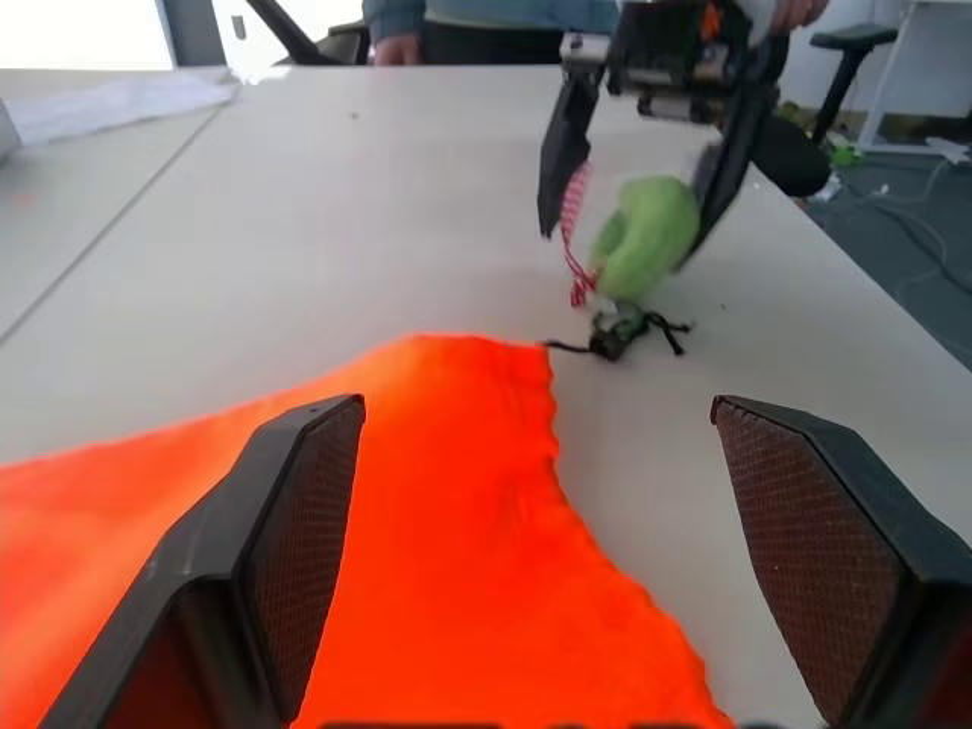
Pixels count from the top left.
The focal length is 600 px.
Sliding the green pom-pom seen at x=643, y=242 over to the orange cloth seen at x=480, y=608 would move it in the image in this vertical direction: down.
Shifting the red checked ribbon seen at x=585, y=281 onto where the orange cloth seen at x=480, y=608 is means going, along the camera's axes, 45 mm left, 94 mm down and 118 mm back.
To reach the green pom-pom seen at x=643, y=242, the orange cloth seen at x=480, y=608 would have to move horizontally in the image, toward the right.
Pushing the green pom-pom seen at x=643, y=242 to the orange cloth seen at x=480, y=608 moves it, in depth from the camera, closer
